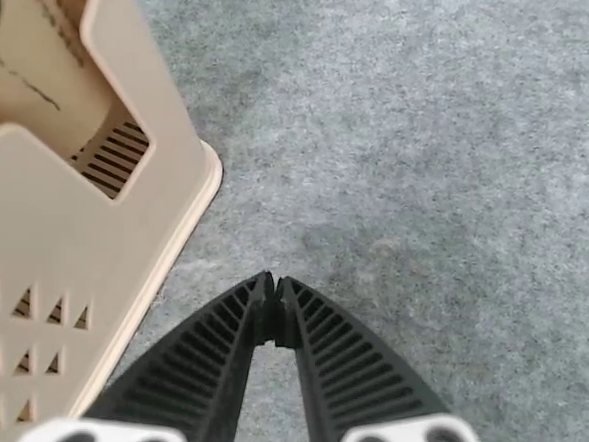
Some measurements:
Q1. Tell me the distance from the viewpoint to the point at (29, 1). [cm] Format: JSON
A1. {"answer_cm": 8.7}

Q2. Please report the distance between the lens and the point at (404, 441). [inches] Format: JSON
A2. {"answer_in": 2.8}

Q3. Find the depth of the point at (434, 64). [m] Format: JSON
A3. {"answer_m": 0.212}

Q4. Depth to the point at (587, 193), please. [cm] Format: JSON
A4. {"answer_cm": 18.4}

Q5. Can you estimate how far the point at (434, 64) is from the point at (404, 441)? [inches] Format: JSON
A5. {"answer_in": 7.3}

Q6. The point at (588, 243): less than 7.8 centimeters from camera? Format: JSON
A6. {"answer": false}

